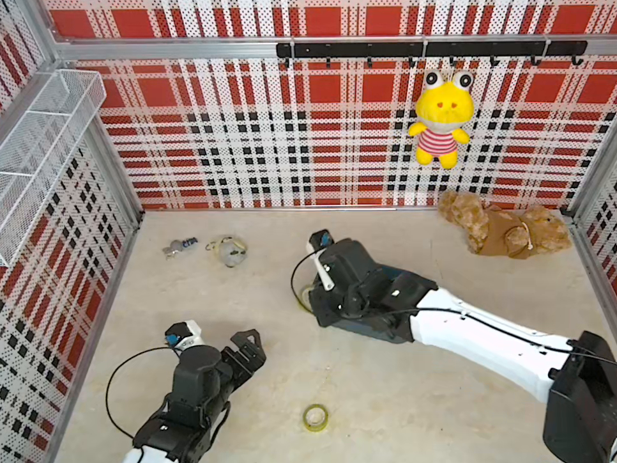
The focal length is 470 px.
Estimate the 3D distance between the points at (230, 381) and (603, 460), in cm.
51.9
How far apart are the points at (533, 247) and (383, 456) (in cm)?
57.0
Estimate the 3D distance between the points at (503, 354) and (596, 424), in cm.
11.0
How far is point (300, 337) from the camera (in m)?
0.985
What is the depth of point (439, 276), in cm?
111.1
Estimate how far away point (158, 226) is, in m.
1.229
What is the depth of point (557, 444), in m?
0.508
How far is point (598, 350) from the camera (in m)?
0.491
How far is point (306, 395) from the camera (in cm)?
91.5
